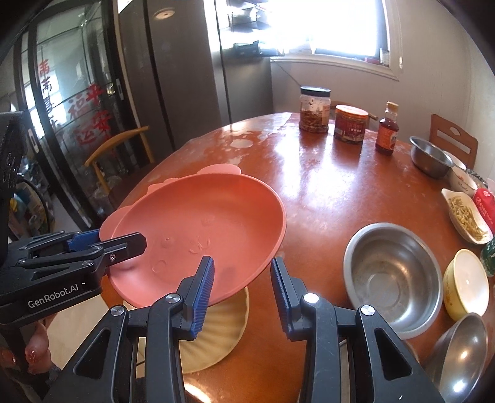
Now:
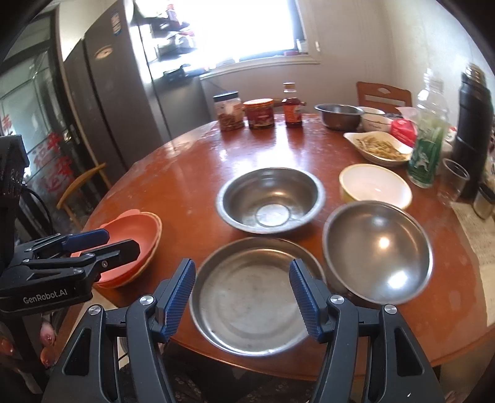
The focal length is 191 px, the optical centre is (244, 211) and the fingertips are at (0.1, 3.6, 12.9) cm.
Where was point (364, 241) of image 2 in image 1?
[454, 350]
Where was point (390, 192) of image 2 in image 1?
[474, 286]
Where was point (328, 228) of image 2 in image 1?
[444, 341]
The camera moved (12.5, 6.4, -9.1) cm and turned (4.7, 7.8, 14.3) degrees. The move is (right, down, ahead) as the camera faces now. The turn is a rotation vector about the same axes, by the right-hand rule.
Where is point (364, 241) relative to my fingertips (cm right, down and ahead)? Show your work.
In image 1: (454, 350)
Lens distortion: too large to triangulate
Depth: about 17.0 cm
Right of the camera: about 12.6 cm
Down from the camera: about 3.1 cm
Offset = (right, down, depth) - fingertips = (12.6, 3.1, 17.0) - (0.1, 3.6, 12.9) = (12.5, -0.5, 4.1) cm
Would the fingertips close on that exact spot? no
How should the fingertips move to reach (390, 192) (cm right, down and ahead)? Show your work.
In image 1: (474, 286)
Lens distortion: too large to triangulate
Depth: about 23.3 cm
Right of the camera: about 22.7 cm
Down from the camera: about -3.0 cm
Offset = (right, down, depth) - fingertips = (22.7, -3.0, 23.3) - (0.1, 3.6, 12.9) = (22.6, -6.6, 10.4) cm
Would the fingertips close on that exact spot? no
